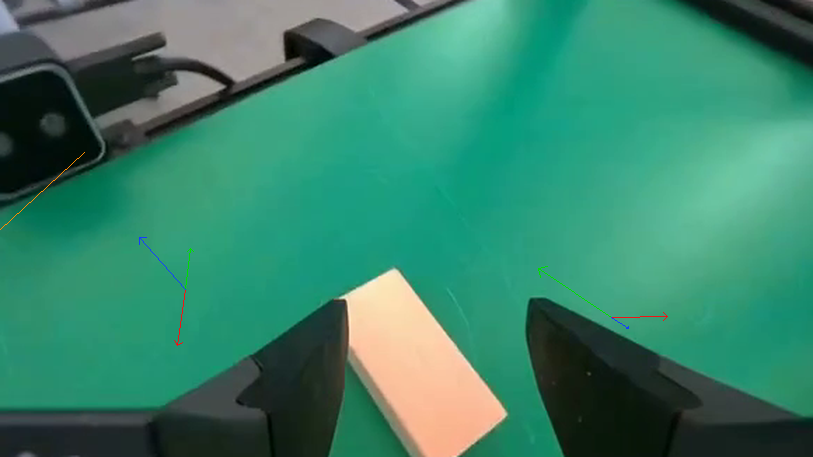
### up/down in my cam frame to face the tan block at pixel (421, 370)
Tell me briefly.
In the picture, down.

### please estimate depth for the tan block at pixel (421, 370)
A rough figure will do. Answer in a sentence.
The camera is 15 cm from the tan block at pixel (421, 370).

